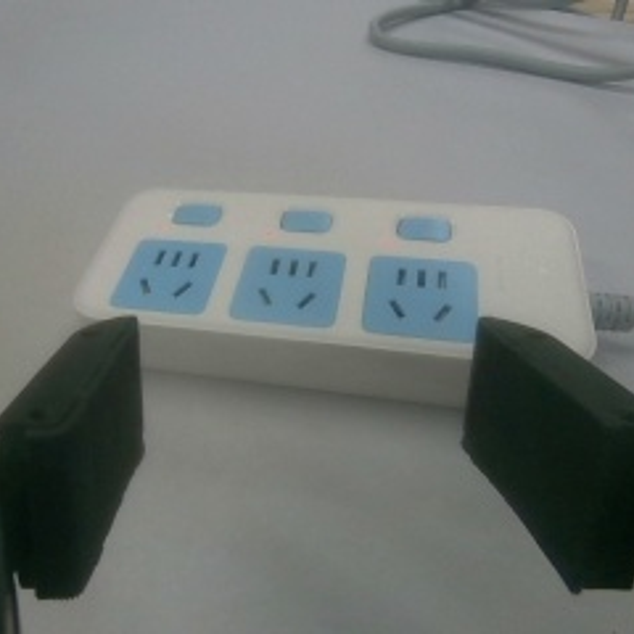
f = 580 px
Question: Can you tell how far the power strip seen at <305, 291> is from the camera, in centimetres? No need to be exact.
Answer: Somewhere near 19 centimetres.

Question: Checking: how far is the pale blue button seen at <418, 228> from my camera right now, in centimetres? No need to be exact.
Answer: 20 centimetres from the camera.

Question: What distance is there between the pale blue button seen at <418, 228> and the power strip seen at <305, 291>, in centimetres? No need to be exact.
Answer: 5 centimetres or so.

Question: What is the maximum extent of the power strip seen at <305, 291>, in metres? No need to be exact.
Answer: Around 0.16 metres, longest side.

